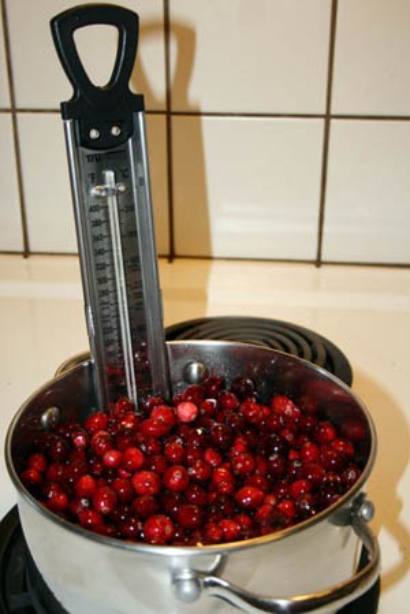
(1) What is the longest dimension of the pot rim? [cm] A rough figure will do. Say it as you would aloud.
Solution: eighteen centimetres
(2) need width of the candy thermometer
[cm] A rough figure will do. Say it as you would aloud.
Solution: four centimetres
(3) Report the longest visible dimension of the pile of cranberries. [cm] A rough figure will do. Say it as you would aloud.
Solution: twenty centimetres
